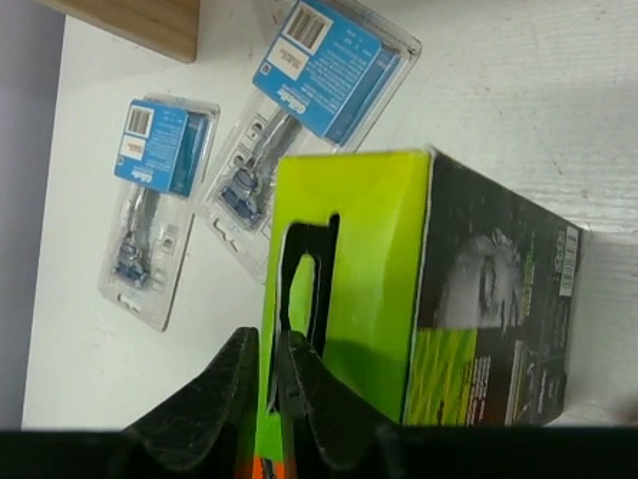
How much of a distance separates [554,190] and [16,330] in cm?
59.0

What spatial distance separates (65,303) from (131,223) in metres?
0.151

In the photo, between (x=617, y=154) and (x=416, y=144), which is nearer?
(x=617, y=154)

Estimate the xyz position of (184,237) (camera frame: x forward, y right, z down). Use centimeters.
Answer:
(46.7, -11.3, -0.2)

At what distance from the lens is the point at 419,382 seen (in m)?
0.155

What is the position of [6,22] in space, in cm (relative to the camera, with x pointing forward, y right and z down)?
(59.6, -34.2, -23.9)

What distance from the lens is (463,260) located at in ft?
0.568

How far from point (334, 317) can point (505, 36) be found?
0.242 meters

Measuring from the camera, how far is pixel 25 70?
0.618 m

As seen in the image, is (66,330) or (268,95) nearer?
(268,95)

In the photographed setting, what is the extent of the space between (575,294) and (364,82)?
0.174 meters

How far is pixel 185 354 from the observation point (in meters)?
0.458

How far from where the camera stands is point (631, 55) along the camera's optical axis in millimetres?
296

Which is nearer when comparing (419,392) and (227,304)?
(419,392)

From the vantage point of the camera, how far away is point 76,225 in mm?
565

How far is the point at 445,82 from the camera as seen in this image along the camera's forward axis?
351 mm

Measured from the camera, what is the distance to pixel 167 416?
0.084 meters

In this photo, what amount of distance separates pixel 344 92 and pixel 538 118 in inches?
4.53

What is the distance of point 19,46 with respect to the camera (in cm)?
61.0

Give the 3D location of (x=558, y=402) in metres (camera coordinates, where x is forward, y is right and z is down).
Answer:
(0.286, 0.118, 0.081)

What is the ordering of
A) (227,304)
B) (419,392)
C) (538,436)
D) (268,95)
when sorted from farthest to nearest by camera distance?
1. (227,304)
2. (268,95)
3. (419,392)
4. (538,436)

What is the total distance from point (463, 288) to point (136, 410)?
1.311ft

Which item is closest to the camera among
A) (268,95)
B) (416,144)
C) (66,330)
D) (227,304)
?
(416,144)
